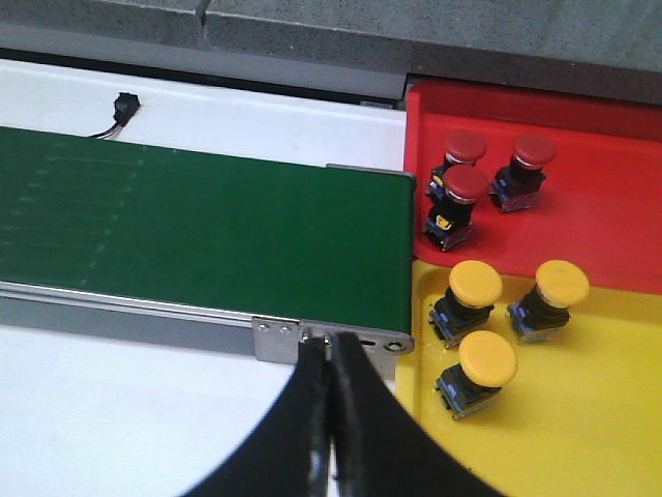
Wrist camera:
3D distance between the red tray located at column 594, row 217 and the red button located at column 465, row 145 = 16.4 centimeters
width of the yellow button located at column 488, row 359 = 3.6 centimeters
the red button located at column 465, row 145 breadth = 3.5 centimeters
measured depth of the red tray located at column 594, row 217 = 50.9 centimeters
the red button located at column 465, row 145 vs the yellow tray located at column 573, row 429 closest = the yellow tray
